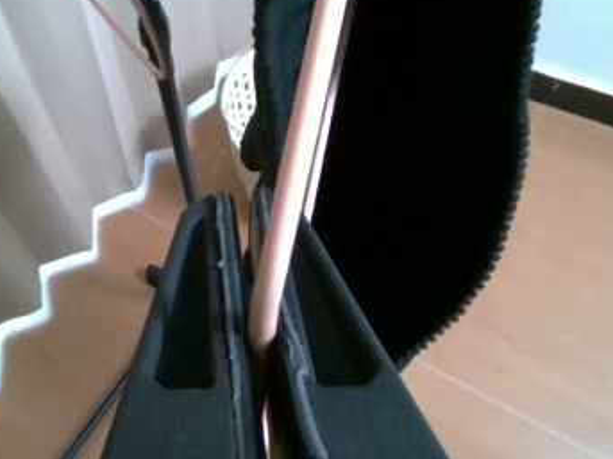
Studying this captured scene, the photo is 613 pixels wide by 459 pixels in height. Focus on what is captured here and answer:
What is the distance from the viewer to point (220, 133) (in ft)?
5.238

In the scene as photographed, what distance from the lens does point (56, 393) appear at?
3.973 feet

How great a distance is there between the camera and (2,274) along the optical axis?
3.819 feet

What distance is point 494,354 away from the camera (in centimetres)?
130.1

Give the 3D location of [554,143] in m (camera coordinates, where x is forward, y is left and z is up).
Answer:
(1.613, -0.610, 0.215)

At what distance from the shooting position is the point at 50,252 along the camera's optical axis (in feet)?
4.360

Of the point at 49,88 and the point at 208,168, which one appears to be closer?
the point at 49,88

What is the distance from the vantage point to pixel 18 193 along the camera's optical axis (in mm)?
1135

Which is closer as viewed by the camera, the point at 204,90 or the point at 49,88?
the point at 49,88

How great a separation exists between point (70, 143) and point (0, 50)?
1.018 ft

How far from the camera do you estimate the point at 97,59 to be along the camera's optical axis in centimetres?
116.9

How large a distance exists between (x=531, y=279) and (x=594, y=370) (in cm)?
22.0

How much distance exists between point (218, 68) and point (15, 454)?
1114mm

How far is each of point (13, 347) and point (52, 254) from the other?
0.238 metres

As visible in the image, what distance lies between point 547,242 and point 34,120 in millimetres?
1159

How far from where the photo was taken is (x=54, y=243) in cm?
131.2

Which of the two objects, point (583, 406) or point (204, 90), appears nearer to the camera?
point (583, 406)

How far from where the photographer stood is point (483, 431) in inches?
47.72

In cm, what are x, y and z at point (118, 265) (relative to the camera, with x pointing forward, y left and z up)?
(139.0, 46.5, -8.9)

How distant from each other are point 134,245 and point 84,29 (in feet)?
1.782

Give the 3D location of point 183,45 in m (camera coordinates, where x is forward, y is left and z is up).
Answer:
(1.417, 0.306, 0.454)
